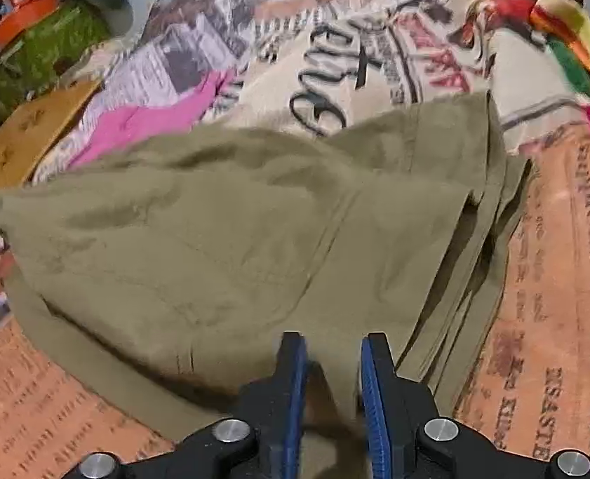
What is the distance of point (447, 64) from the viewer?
1.309 ft

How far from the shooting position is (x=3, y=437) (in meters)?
0.170

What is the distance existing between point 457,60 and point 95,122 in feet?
1.845

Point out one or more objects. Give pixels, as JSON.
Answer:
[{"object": "pants", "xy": [270, 234]}]

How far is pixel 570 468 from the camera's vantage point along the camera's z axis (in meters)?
0.058

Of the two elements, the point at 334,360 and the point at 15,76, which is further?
the point at 15,76

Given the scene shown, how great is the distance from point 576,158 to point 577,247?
0.085 meters

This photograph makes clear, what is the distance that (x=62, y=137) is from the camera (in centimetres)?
76.8

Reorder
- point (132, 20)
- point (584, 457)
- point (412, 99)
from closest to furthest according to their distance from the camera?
point (584, 457), point (412, 99), point (132, 20)

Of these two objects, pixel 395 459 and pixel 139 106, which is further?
pixel 139 106

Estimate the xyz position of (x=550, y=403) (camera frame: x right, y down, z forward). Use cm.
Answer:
(13.1, 8.5, 18.4)

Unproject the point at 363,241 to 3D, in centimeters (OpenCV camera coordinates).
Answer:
(3.0, 0.1, 19.0)

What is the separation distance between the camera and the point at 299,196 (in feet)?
0.711

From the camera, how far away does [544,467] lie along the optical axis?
6.4cm

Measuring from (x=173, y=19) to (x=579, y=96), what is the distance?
0.710 metres

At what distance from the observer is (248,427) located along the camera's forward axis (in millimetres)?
78

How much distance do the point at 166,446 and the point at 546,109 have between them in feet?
1.186

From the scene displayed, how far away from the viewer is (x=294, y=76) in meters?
0.415
